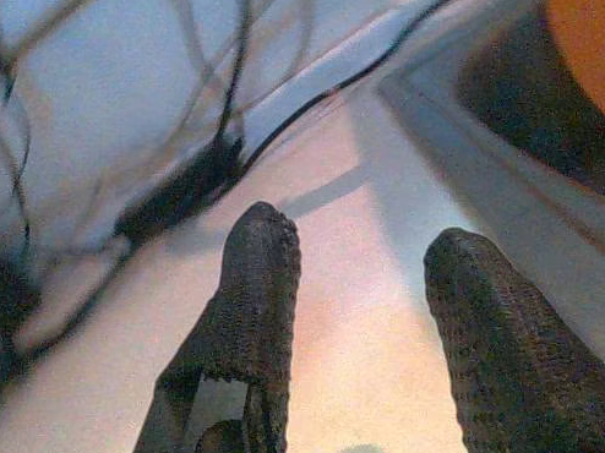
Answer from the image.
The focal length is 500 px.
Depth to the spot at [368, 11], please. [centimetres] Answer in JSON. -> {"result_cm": 46}
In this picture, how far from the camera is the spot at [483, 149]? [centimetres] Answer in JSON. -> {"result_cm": 24}
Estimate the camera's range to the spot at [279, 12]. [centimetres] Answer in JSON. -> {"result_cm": 45}
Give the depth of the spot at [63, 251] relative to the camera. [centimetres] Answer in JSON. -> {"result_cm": 54}
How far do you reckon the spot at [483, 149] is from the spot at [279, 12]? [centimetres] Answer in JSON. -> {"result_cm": 29}
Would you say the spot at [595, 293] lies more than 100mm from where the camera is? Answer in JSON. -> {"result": true}
